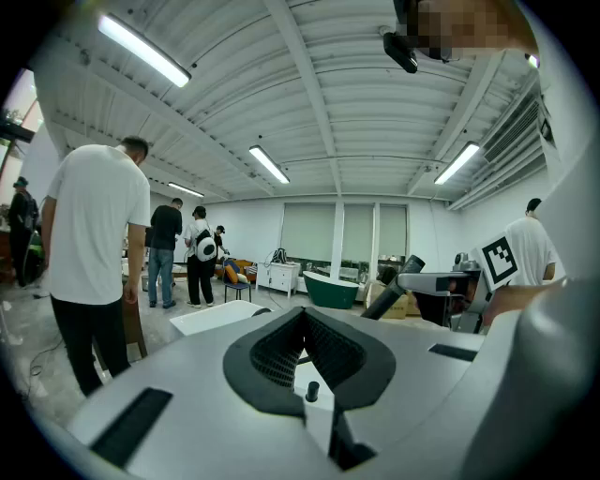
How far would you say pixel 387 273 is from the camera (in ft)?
9.912

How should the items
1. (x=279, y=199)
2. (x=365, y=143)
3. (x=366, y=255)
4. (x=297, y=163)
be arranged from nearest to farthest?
1. (x=365, y=143)
2. (x=297, y=163)
3. (x=366, y=255)
4. (x=279, y=199)

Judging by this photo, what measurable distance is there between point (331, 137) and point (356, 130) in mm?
375

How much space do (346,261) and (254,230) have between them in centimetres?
287.4

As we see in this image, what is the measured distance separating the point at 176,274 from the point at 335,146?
3600mm

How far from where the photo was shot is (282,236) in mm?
4069

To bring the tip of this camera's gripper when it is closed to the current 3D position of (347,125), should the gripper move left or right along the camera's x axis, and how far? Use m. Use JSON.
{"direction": "right", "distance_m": 0.606}

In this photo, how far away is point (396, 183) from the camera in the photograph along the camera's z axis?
2.744m

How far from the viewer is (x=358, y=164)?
2378 millimetres

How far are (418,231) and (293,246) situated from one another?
3213 millimetres

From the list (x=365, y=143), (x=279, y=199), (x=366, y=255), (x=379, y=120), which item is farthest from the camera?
(x=279, y=199)

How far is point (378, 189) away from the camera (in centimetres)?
300.2

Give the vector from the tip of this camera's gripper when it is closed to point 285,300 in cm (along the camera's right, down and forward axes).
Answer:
(-35.2, 129.0, 280.8)

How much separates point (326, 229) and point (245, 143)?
268.7cm

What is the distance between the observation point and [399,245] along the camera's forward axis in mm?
3041

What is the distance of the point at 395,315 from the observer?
2.172 meters

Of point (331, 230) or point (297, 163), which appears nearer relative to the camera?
point (297, 163)

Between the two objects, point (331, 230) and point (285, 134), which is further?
point (331, 230)

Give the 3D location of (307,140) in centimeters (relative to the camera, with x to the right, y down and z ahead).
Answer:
(10.4, -154.8, 194.9)

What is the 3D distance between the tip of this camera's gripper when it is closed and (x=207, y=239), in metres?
2.167

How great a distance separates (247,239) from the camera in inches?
171.62

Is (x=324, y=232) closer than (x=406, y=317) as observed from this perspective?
No

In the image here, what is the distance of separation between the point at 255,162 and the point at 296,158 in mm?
892

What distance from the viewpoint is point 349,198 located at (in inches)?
136.99

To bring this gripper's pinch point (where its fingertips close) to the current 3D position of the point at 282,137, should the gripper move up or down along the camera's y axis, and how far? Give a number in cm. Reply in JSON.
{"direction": "up", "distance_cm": 164.0}

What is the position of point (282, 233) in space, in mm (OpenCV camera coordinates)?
(-542, -144, 4079)

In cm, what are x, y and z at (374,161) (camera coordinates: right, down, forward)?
(132.2, -139.6, 220.4)
